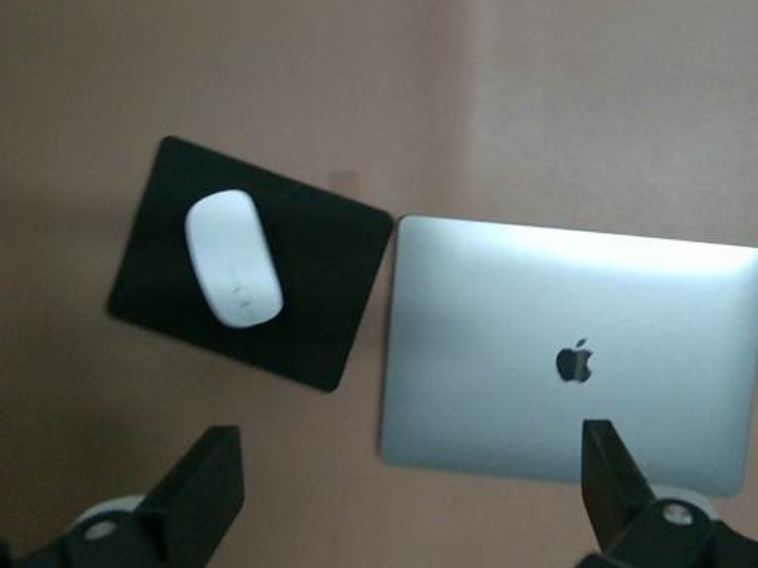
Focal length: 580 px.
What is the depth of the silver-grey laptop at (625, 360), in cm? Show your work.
Actual span ≈ 30.3 cm
Endpoints: (390, 338), (756, 373)
Apparent span = √((756 − 390)² + (373 − 338)²) = 368 px
Depth = focal length × actual span ÷ apparent span = 580 × 30.3 ÷ 368 = 47.8 cm
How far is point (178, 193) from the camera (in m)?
0.479
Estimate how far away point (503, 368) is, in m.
0.476
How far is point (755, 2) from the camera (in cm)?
46.2
